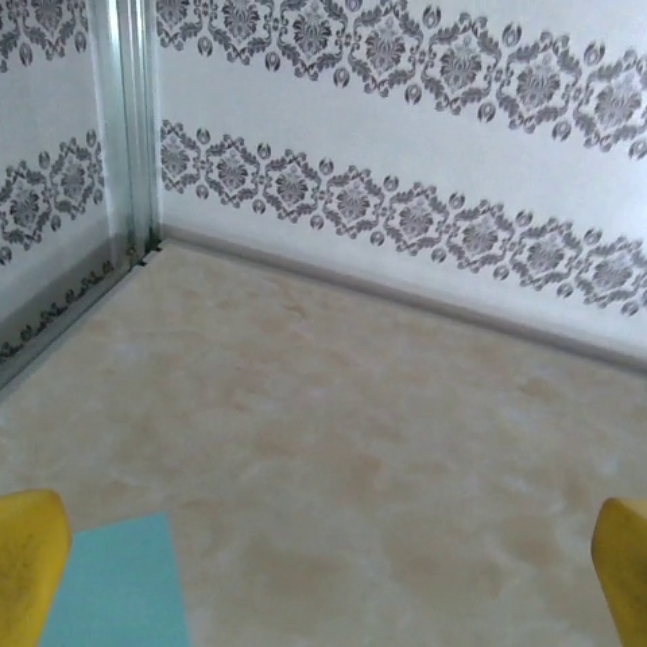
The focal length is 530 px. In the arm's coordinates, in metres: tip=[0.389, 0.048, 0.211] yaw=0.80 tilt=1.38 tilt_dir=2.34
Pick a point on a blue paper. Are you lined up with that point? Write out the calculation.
Blue paper: pixel (121, 587)
Going straight down, the gripper lands: below the picture
Offset right in the picture: about -0.073 m
Offset up in the picture: about 0.081 m
Picture right, in the arm's axes = (cos(yaw), sin(yaw)) = (cos(0.80), sin(0.80)) = (0.697, 0.717)
Picture up, in the arm's axes = (-sin(yaw), cos(yaw)) = (-0.717, 0.697)
Move = offset right * picture right + offset up * picture up = -0.073 * (0.697, 0.717) + 0.081 * (-0.717, 0.697) = (-0.109, 0.004) m
New position = tip + move = (0.389, 0.048) + (-0.109, 0.004) = (0.280, 0.052) m
Distance to move = sqrt((-0.109)^2 + 0.004^2) = 0.109 m
Lined up (within 0.02 m)? 0.109 >= 0.02, so no
